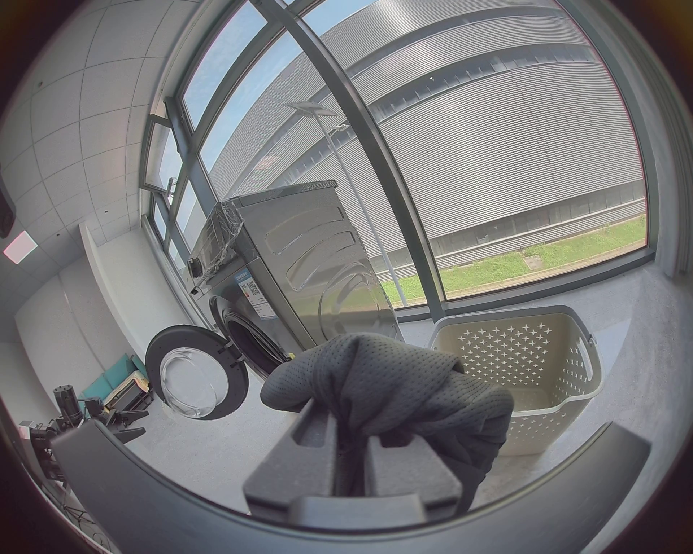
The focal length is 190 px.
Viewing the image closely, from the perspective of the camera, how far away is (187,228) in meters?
2.09

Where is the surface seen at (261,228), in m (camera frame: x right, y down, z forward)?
(-0.161, -0.090, 0.328)

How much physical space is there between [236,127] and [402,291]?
165.6cm

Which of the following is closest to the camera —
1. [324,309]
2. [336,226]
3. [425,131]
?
[324,309]

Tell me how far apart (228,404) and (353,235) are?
33.74 inches

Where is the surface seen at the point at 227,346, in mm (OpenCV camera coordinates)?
(-466, 274, 626)

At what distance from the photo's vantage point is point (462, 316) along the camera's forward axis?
442 millimetres

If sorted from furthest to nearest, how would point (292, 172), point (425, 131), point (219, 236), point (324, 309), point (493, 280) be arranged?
1. point (292, 172)
2. point (493, 280)
3. point (425, 131)
4. point (324, 309)
5. point (219, 236)

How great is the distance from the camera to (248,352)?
0.64m

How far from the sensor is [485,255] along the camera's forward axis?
2.586 feet

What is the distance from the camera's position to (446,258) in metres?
0.89

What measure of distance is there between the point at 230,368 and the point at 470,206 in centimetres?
122.7

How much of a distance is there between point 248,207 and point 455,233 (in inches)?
33.91

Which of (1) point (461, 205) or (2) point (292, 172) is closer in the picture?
(1) point (461, 205)

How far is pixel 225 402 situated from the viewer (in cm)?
61.0

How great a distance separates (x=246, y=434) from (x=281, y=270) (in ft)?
3.46

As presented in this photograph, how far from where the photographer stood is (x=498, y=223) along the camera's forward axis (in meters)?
0.69

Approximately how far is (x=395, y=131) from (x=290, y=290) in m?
0.82

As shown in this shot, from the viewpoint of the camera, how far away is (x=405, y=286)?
1054 mm

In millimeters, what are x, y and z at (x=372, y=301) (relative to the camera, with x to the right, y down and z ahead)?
(79, 79, 585)

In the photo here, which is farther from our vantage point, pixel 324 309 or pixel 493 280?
pixel 493 280

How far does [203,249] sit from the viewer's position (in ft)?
1.17

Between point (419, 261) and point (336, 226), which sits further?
point (419, 261)
